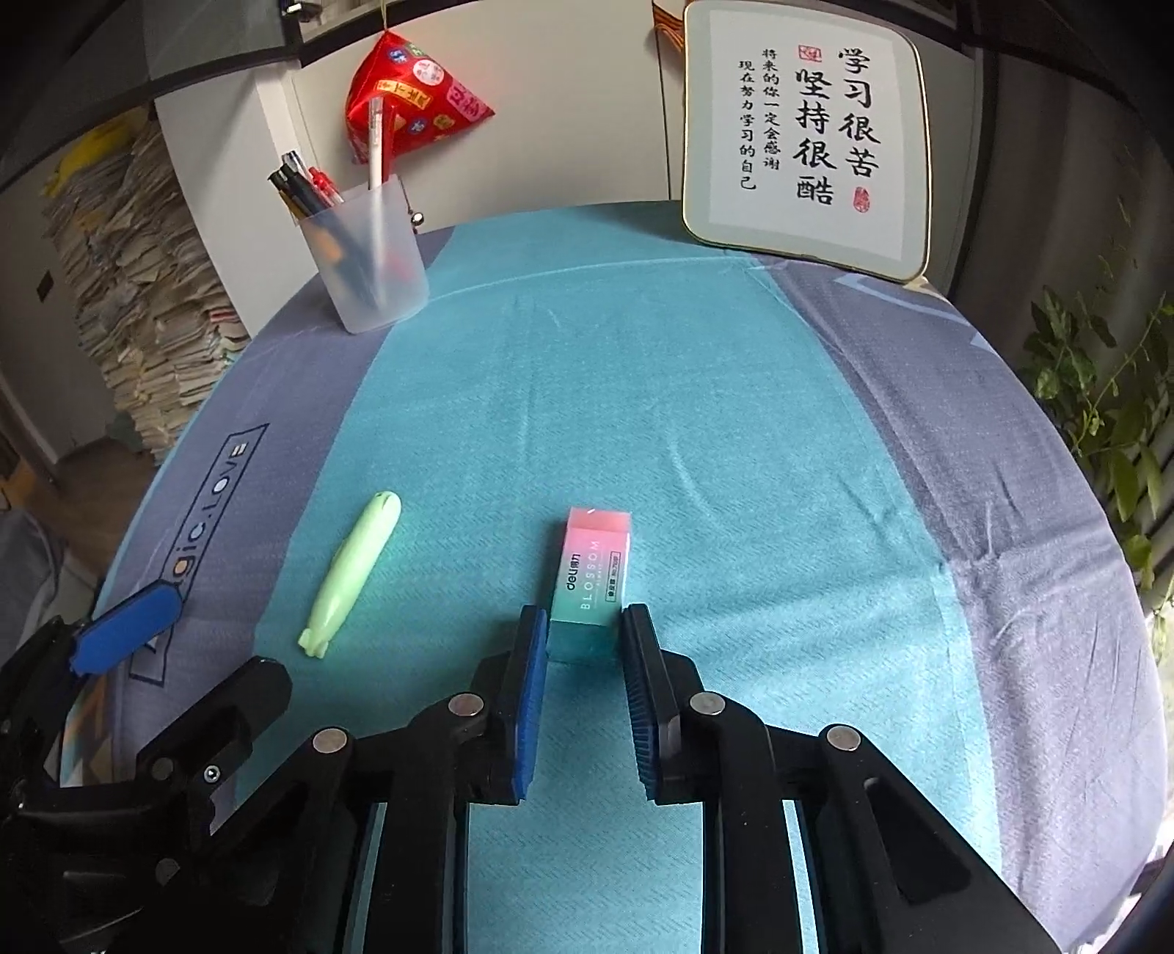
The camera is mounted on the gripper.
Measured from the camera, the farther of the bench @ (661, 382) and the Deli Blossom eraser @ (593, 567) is the bench.
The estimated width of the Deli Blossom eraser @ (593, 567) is 19 mm.
